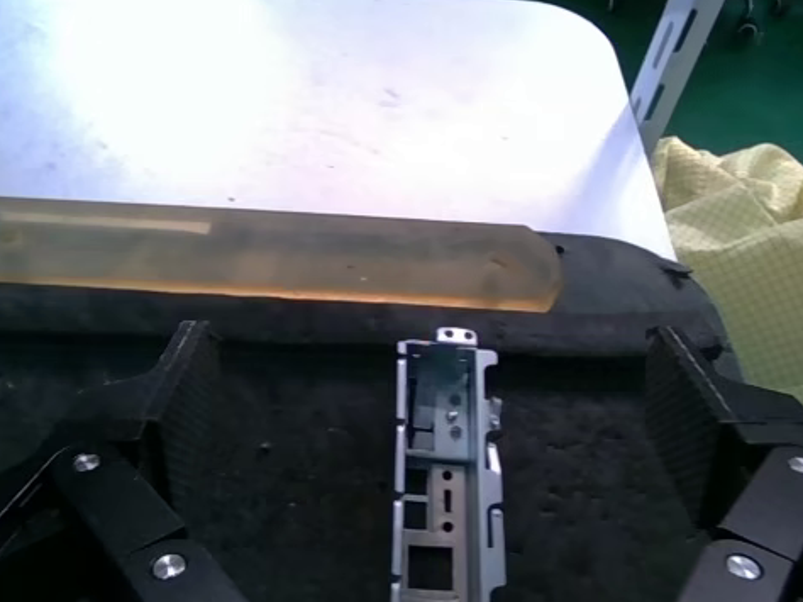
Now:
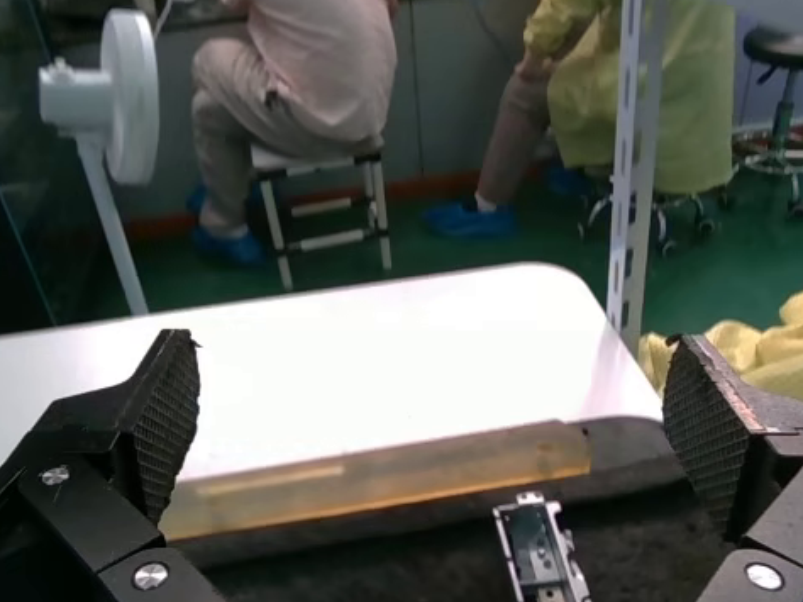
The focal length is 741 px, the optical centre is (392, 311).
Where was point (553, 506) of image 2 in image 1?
[486, 354]
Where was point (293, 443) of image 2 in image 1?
[160, 174]
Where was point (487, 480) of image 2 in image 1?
[404, 292]
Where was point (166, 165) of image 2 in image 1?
out of view
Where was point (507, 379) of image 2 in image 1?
[476, 151]
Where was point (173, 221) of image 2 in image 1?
out of view
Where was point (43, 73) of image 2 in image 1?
out of view
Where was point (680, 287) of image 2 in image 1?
[695, 93]
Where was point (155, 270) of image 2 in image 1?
out of view
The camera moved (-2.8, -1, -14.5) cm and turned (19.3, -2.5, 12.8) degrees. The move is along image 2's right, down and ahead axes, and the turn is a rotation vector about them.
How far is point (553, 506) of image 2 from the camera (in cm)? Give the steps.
In image 1: (486, 354)
Lens distortion: small
Without the rotation = (486, 354) rotated by (-19.3, 2.5, -12.8) degrees = (565, 590)
Disparity in y = 590 - 506 = 84 px
Pixels from centre = 590 - 311 = 279 px
Depth = (focal length × move down - pixels from centre × move ahead) / disparity = (741 × (-1) - 279 × (-14.5)) / 84 = (-741 - (-4045.5)) / 84 = 3304.5 / 84 = 39.3 cm
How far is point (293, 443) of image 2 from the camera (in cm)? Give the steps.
In image 1: (160, 174)
Lens distortion: small
Without the rotation = (160, 174) rotated by (-19.3, 2.5, -12.8) degrees = (197, 475)
Disparity in x = 197 - 293 = -96 px
Pixels from centre = 197 - 392 = -195 px
Depth = (focal length × move right - pixels from centre × move ahead) / disparity = (741 × (-2.8) - (-195) × (-14.5)) / (-96) = (-2074.8 - 2827.5) / (-96) = -4902.3 / (-96) = 51.1 cm
